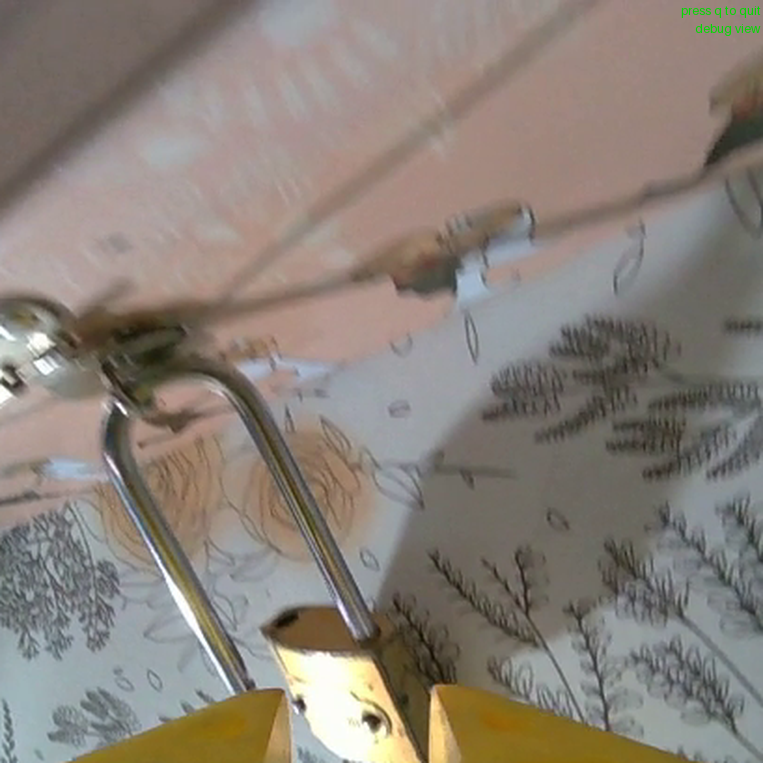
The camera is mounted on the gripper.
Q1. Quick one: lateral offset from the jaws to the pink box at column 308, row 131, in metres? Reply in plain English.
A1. Approximately 0.005 m to the left.

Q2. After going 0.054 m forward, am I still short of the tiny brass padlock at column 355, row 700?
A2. no

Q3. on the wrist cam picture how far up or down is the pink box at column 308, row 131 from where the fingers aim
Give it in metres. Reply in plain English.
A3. Around 0.070 m up, I think.

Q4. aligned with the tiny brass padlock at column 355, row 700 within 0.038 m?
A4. yes

